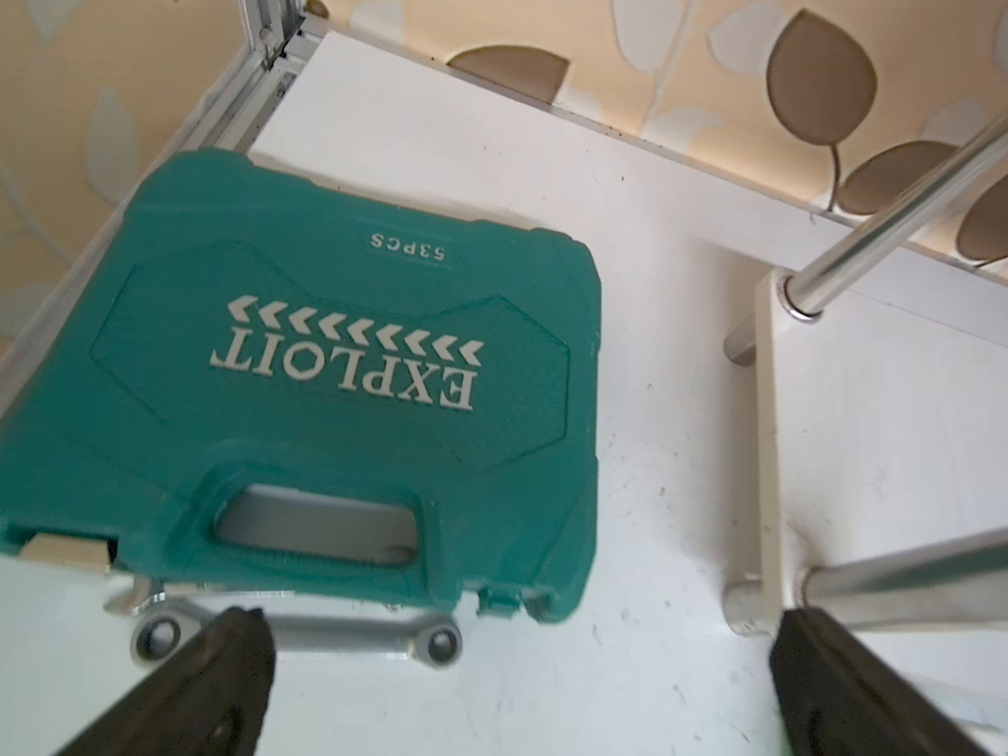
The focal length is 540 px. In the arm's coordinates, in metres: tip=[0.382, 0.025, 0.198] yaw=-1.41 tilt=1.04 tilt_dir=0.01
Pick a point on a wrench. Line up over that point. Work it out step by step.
Wrench: at (423, 638)
Spot straight below the gripper: (424, 666)
Offset right in the image ≈ -0.002 m
Offset up in the image ≈ 0.011 m
Image right, in the arm's axes = (cos(yaw), sin(yaw)) = (cos(-1.41), sin(-1.41)) = (0.160, -0.987)
Image up, in the arm's axes = (-sin(yaw), cos(yaw)) = (0.987, 0.160)
Move = offset right × image right + offset up × image up = -0.002 × (0.160, -0.987) + 0.011 × (0.987, 0.160) = (0.011, 0.004) m
Goal = tip + move = (0.382, 0.025) + (0.011, 0.004) = (0.393, 0.029) m
Distance to move = √(0.011² + 0.004²) = 0.012 m
Lined up before moving (within 0.02 m)? 0.012 < 0.02, so yes
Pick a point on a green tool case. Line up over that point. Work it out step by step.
Green tool case: at (306, 338)
Spot straight below the gripper: (424, 666)
Offset right in the image ≈ -0.072 m
Offset up in the image ≈ 0.121 m
Image right, in the arm's axes = (cos(yaw), sin(yaw)) = (cos(-1.41), sin(-1.41)) = (0.160, -0.987)
Image up, in the arm's axes = (-sin(yaw), cos(yaw)) = (0.987, 0.160)
Move = offset right × image right + offset up × image up = -0.072 × (0.160, -0.987) + 0.121 × (0.987, 0.160) = (0.108, 0.090) m
Goal = tip + move = (0.382, 0.025) + (0.108, 0.090) = (0.490, 0.115) m
Distance to move = √(0.108² + 0.090²) = 0.141 m
Lined up before moving (within 0.02 m)? 0.141 ≥ 0.02, so no
